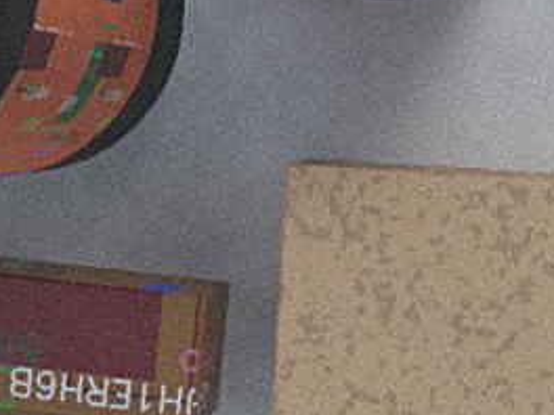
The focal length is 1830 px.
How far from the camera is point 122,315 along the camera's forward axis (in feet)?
1.48

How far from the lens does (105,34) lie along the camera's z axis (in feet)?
1.29

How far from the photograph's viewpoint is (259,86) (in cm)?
48.5

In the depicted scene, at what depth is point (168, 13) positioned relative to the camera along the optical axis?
464 millimetres

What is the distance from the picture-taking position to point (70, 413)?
0.45 meters

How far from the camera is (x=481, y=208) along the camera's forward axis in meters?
0.42

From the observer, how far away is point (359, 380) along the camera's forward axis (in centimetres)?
42.6

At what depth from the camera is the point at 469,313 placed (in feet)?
1.39
